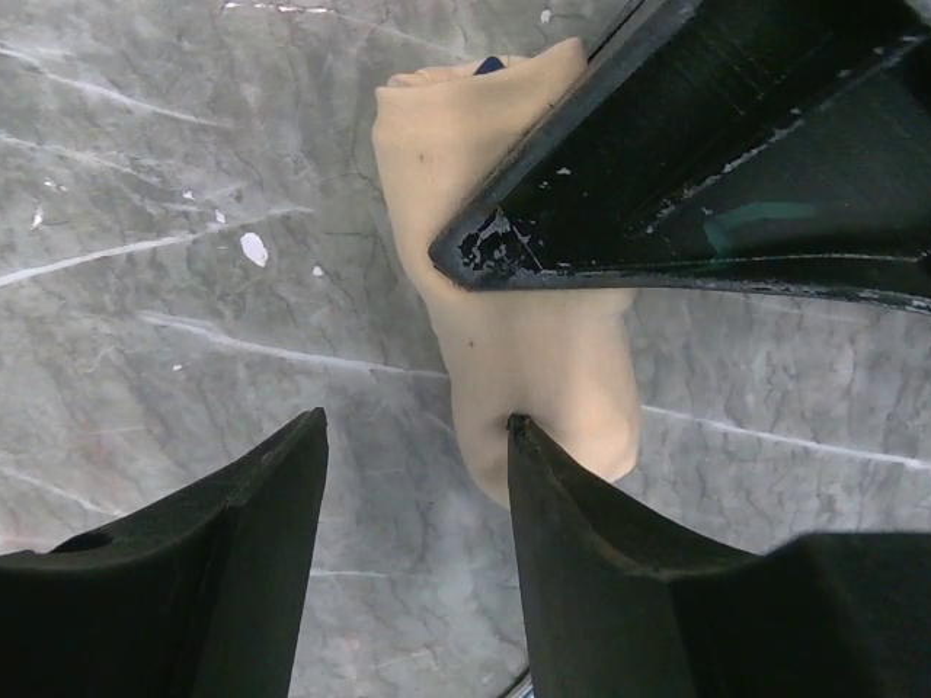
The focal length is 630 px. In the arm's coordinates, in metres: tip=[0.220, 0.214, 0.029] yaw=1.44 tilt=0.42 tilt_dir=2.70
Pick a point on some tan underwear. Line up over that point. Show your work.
Tan underwear: at (536, 349)
Spot straight below the gripper: (405, 376)
Gap right in the image ≈ 0.026 m
Gap up in the image ≈ 0.024 m
Image right, in the arm's axes = (cos(yaw), sin(yaw)) = (cos(1.44), sin(1.44)) = (0.130, 0.991)
Image up, in the arm's axes = (-sin(yaw), cos(yaw)) = (-0.991, 0.130)
Move = gap right · image right + gap up · image up = 0.026 · (0.130, 0.991) + 0.024 · (-0.991, 0.130) = (-0.020, 0.029) m
New position = tip + move = (0.220, 0.214) + (-0.020, 0.029) = (0.200, 0.243) m
Length of the move = √((-0.020)² + 0.029²) = 0.035 m
Lined up before moving (within 0.02 m)? 0.035 ≥ 0.02, so no
